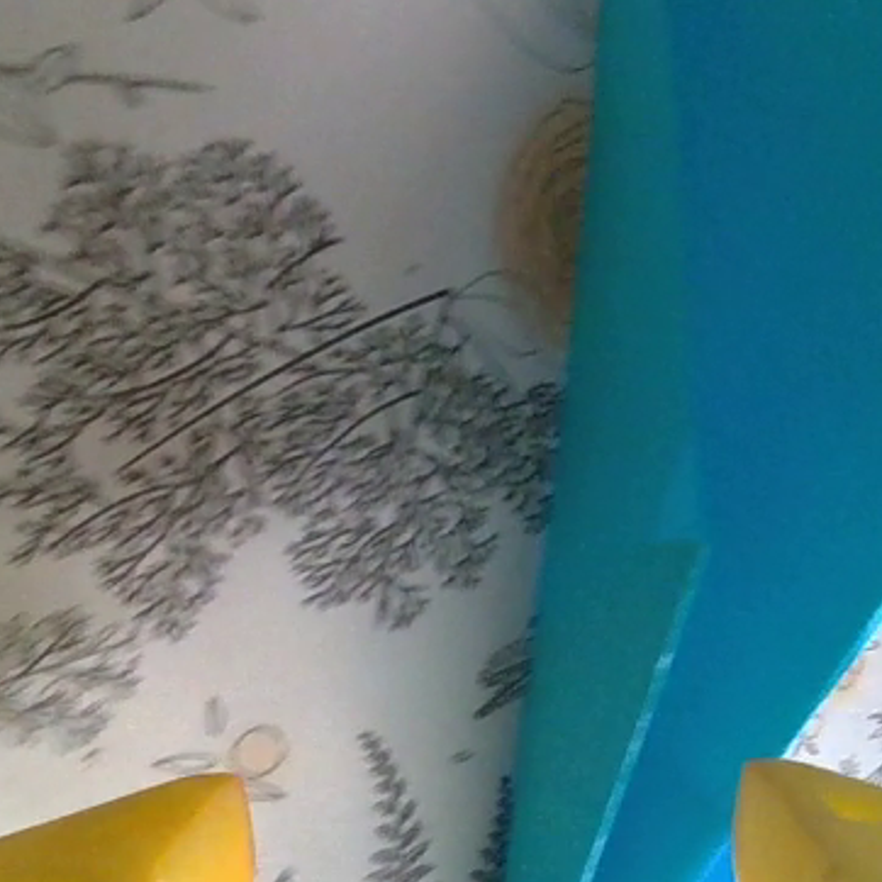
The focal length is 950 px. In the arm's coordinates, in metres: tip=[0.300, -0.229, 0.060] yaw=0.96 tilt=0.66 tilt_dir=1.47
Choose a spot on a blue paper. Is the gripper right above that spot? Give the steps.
Blue paper: pixel (834, 264)
Where the gripper would land: (309, 681)
Error right in the image ≈ 0.036 m
Error up in the image ≈ 0.053 m
Image right, in the arm's axes = (cos(yaw), sin(yaw)) = (cos(0.96), sin(0.96)) = (0.574, 0.819)
Image up, in the arm's axes = (-sin(yaw), cos(yaw)) = (-0.819, 0.574)
Move = error right * image right + error up * image up = 0.036 * (0.574, 0.819) + 0.053 * (-0.819, 0.574) = (-0.023, 0.060) m
Goal = tip + move = (0.300, -0.229) + (-0.023, 0.060) = (0.277, -0.169) m
Length of the move = sqrt((-0.023)^2 + 0.060^2) = 0.064 m
Lined up (within 0.02 m)? 0.064 >= 0.02, so no
